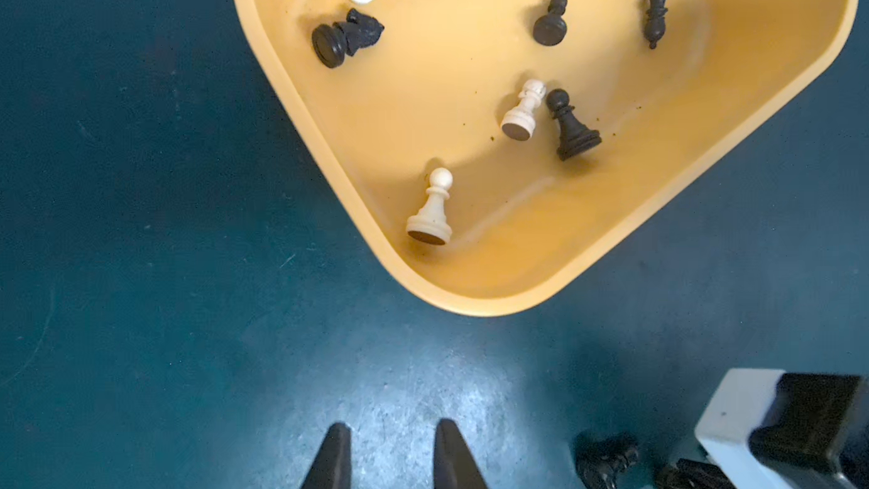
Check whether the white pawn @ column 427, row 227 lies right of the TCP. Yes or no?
yes
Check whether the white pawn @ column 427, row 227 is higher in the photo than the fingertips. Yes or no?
Yes.
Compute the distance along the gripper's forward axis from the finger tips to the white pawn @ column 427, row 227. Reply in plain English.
About 4.0 in.
